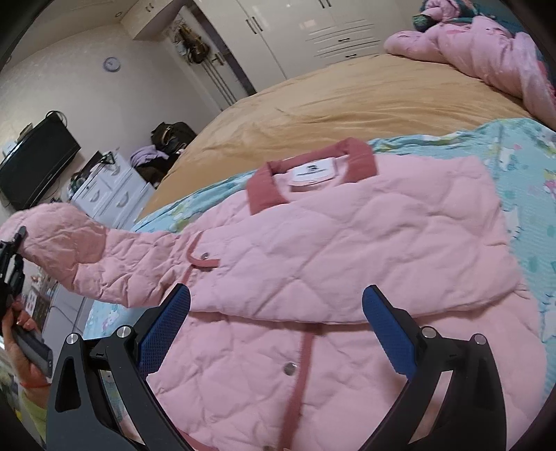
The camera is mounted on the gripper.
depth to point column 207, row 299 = 26cm
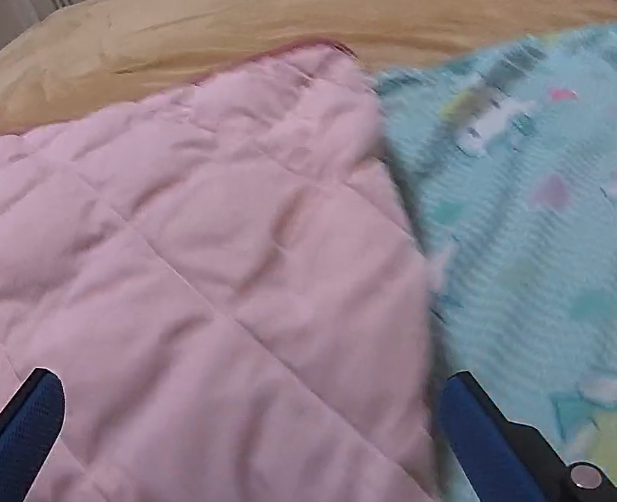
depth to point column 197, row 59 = 55cm
